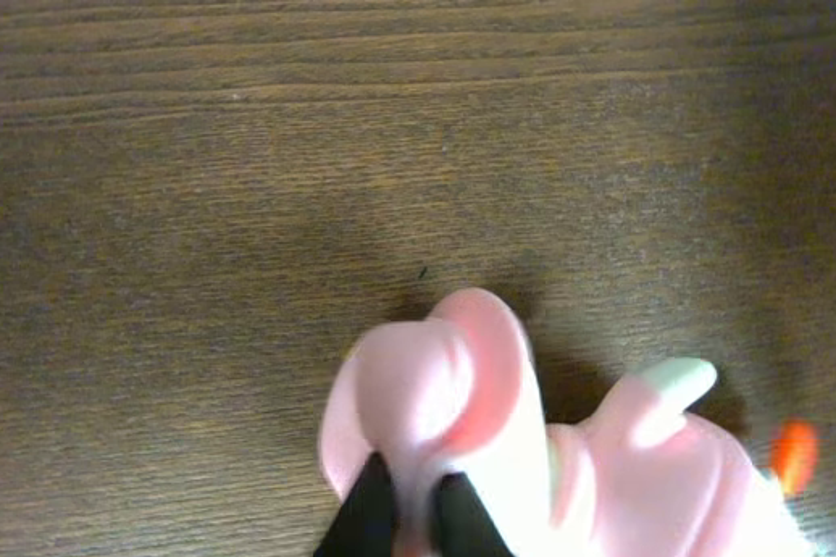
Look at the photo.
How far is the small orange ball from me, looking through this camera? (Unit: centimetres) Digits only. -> 14.7
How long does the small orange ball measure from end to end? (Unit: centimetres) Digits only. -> 2.1
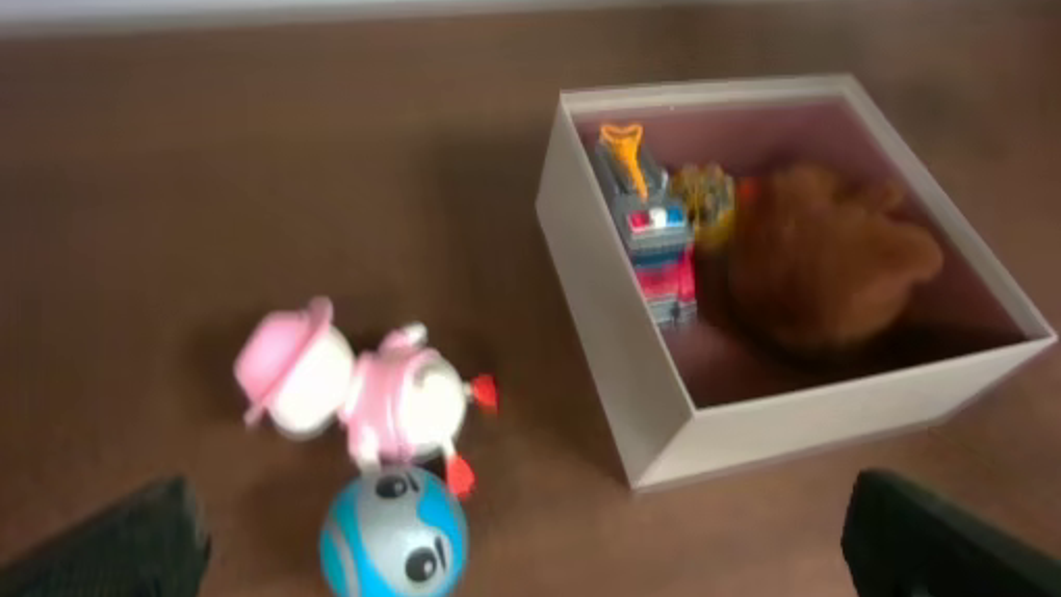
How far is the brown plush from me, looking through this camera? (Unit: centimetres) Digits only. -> 34.9
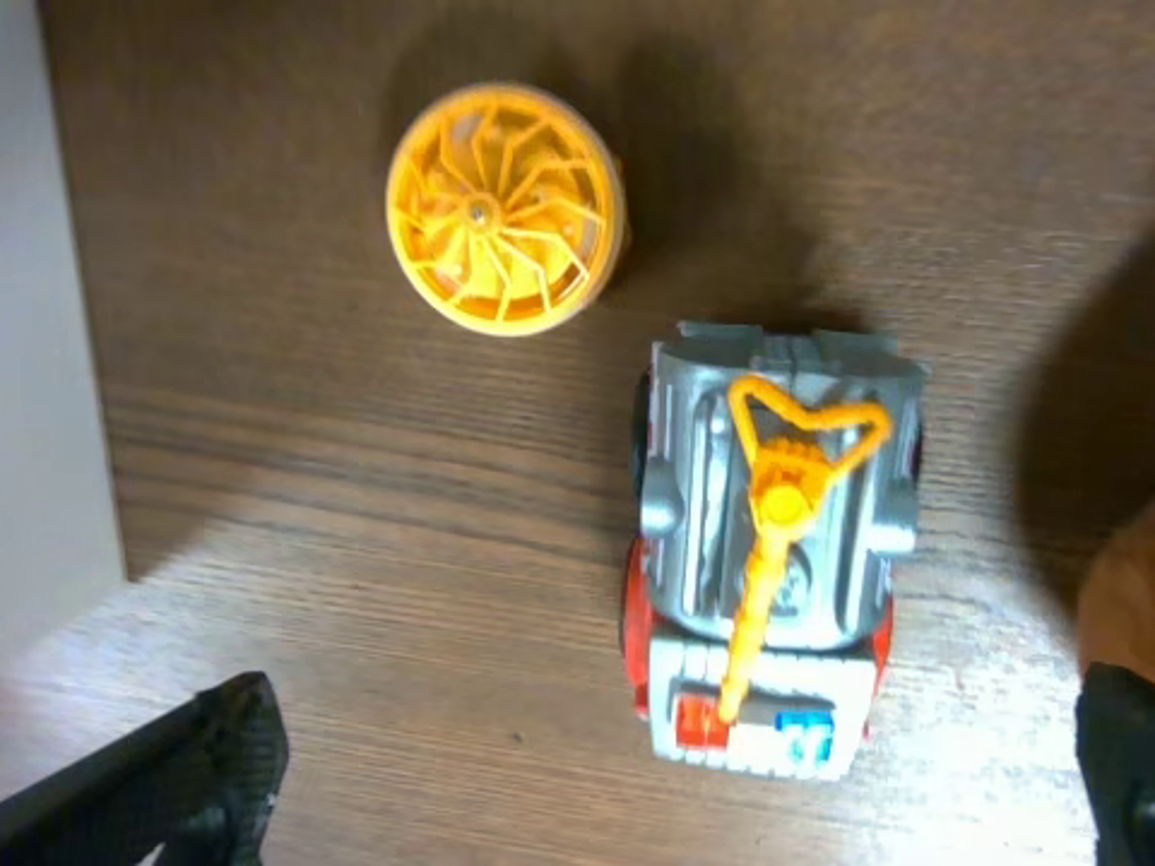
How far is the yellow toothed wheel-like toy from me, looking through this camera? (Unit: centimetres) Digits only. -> 16.4
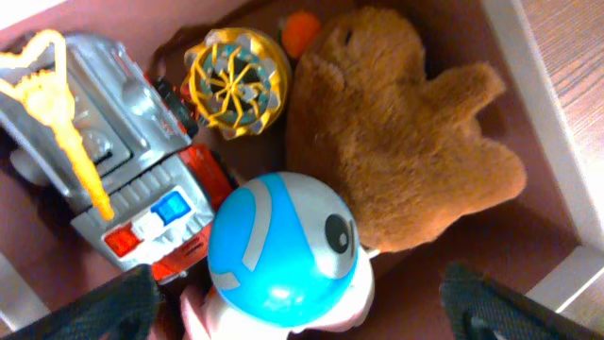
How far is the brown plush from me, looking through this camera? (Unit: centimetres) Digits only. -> 13.0
